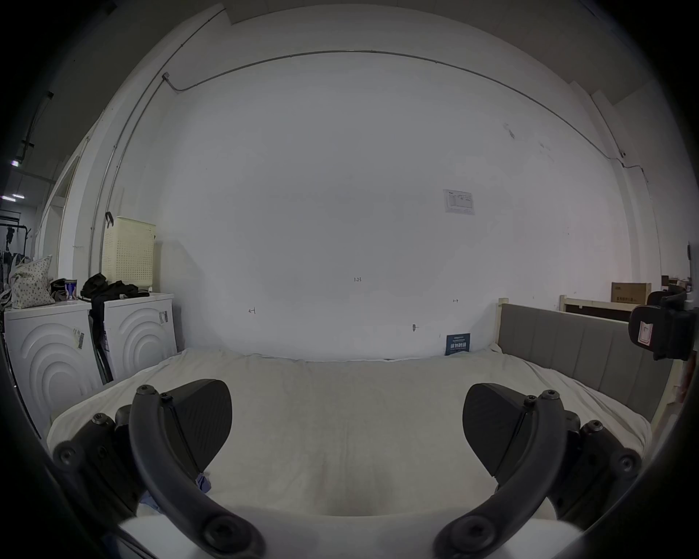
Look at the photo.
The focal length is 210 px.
So how far away from us is the point at x=402, y=393 in this picture? Roughly is fine. -> From the lens, the point at x=402, y=393 is about 72 centimeters away.
I'm trying to tell which is farther from the camera, the point at x=189, y=182 or the point at x=230, y=378. -> Of the point at x=189, y=182 and the point at x=230, y=378, the more distant from the viewpoint is the point at x=189, y=182.
Check whether the distance from the camera to the point at x=260, y=127 is below 68 centimeters. Answer yes or no. -> no
For this image, determine the depth of the point at x=398, y=362. Roughly is fine. -> Along the camera's viewing axis, the point at x=398, y=362 is 106 centimeters out.
Let me know the depth of the point at x=399, y=187. Roughly is fine. -> Measured from the camera, the point at x=399, y=187 is 116 centimeters away.
In this picture, how far from the camera is the point at x=189, y=246? Roughly is fine. -> The distance from the camera to the point at x=189, y=246 comes out to 117 centimeters.
